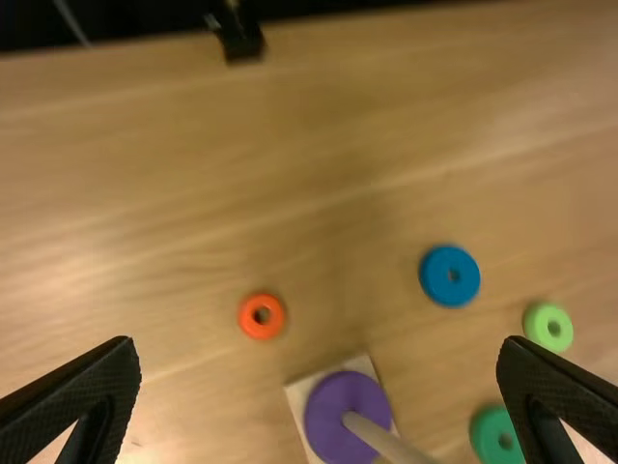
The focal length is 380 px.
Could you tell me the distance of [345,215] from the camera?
0.413 metres

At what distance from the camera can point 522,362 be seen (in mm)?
73

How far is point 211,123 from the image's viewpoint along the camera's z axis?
411 millimetres

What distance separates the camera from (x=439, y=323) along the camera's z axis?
1.315ft

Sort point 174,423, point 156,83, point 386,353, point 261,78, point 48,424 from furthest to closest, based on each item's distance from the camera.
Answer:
1. point 261,78
2. point 156,83
3. point 386,353
4. point 174,423
5. point 48,424

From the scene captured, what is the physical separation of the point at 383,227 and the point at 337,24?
0.279 meters

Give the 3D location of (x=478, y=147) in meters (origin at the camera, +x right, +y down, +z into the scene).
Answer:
(0.213, -0.106, 0.482)

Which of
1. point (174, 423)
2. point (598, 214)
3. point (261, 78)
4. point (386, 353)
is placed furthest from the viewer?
point (598, 214)

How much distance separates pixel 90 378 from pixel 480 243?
44.2cm

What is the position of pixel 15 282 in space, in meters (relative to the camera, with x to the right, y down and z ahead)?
(-0.259, 0.046, 0.327)

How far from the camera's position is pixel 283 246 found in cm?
38.8

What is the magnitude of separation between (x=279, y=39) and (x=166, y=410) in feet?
1.389

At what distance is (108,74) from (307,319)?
33.3cm

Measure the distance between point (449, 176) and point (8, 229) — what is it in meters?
0.462

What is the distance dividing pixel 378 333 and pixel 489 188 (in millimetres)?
233

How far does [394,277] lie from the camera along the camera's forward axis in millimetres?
405

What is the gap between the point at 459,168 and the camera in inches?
18.31

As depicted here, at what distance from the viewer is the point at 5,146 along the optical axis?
0.357 m

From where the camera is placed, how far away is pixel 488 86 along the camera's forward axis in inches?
20.35

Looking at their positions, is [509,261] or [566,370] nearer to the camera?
[566,370]

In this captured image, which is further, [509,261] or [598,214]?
[598,214]

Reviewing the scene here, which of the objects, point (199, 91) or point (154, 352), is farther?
point (199, 91)

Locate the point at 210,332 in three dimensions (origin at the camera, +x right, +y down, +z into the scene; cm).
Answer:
(-9.5, 9.4, 35.0)
